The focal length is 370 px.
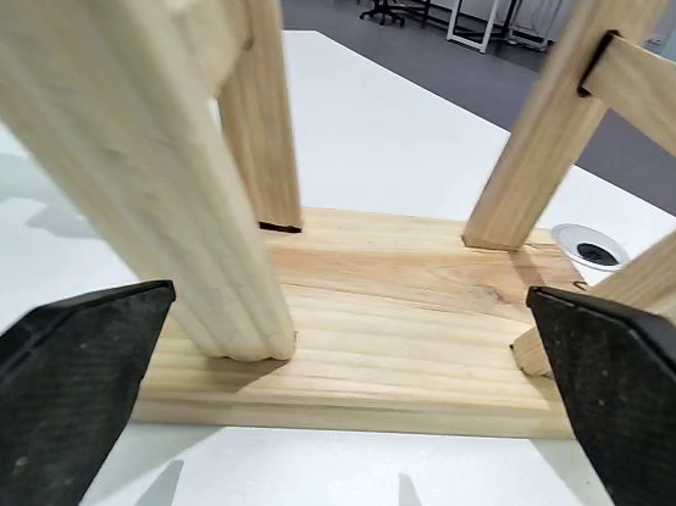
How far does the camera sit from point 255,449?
149 millimetres

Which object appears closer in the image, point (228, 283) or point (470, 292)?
point (228, 283)

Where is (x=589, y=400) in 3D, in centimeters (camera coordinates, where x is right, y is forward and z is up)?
(5.0, 7.0, -2.9)

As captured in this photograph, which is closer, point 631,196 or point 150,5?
point 150,5

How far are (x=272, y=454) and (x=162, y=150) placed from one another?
122mm

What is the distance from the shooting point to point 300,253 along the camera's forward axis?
0.714 ft

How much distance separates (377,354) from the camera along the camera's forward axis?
16.4cm

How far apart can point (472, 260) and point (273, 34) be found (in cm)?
16.1

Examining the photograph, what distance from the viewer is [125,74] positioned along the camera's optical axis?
73 mm

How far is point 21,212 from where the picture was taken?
9.89 inches

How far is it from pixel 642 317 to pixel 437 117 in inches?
18.32

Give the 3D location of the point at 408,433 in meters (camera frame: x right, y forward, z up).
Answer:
(0.031, 0.158, -0.079)

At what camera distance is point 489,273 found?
0.217 meters

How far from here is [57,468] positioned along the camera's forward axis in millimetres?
61

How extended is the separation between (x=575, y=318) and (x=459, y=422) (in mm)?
98

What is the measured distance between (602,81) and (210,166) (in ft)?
0.533

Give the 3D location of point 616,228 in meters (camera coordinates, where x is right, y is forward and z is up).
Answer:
(0.242, 0.314, 0.021)

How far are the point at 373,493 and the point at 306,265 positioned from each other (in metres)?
0.115

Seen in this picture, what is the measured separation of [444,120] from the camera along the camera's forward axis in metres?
0.477

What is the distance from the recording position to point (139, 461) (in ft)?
0.468

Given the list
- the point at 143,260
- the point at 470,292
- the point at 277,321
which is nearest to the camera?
the point at 143,260

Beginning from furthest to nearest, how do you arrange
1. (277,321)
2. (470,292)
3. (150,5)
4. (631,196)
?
(631,196), (470,292), (277,321), (150,5)

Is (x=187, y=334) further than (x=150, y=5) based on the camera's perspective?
Yes
